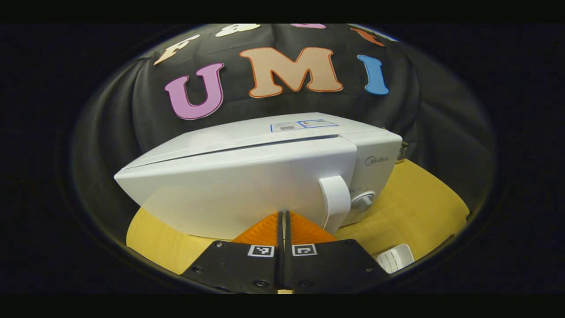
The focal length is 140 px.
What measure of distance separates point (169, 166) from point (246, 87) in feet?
1.473

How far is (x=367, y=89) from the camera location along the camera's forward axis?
378 millimetres

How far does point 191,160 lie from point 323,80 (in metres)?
0.501

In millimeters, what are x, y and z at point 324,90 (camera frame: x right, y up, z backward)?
(149, 287, -428)

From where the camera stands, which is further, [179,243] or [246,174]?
[179,243]

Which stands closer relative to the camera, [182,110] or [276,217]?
[276,217]

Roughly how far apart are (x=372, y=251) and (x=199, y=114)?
714 millimetres

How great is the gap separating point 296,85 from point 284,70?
0.251 feet

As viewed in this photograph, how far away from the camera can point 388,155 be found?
0.404 feet

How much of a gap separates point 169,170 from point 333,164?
146mm

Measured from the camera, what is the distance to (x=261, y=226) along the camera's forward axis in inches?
4.25

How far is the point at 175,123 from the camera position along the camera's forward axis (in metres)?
0.462

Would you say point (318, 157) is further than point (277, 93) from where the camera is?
No

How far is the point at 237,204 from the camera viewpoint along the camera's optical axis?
12.6cm

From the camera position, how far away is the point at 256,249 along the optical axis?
69 mm

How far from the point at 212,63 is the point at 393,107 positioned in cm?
71.0

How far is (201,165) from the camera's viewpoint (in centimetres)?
10.0

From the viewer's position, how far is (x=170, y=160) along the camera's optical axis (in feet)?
0.379

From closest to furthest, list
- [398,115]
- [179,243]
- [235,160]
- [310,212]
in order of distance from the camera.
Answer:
[235,160], [310,212], [179,243], [398,115]

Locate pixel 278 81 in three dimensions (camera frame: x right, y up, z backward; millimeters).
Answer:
(-15, 326, -426)

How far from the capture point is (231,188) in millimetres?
113

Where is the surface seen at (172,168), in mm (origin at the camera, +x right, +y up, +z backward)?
(-102, -6, -101)

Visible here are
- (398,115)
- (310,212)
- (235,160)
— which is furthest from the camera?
(398,115)
